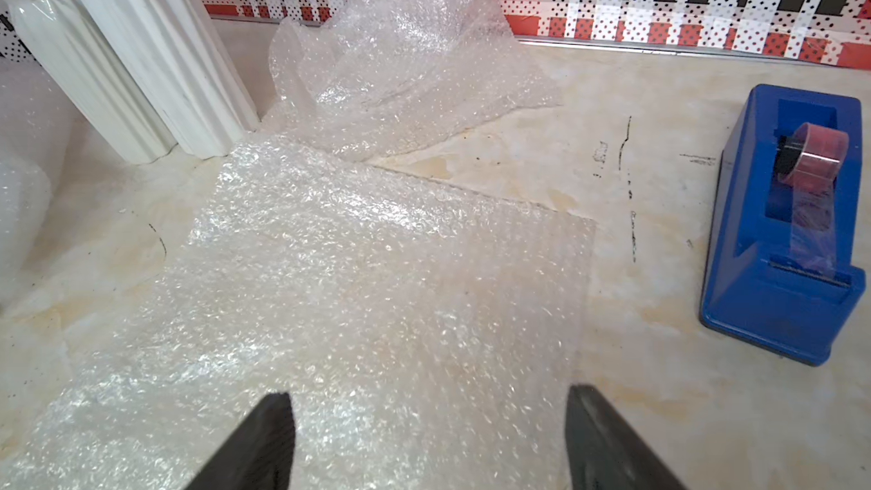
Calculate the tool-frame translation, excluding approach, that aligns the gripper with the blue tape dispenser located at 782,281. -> right: 18.1 cm; down: 5.4 cm
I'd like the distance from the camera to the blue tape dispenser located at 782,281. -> approx. 22.0 cm
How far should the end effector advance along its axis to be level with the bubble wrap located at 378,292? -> approx. 18.5 cm
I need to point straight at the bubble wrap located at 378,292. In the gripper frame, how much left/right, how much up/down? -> left: 3.5 cm; down: 12.0 cm
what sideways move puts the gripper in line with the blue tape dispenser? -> right: 18.1 cm
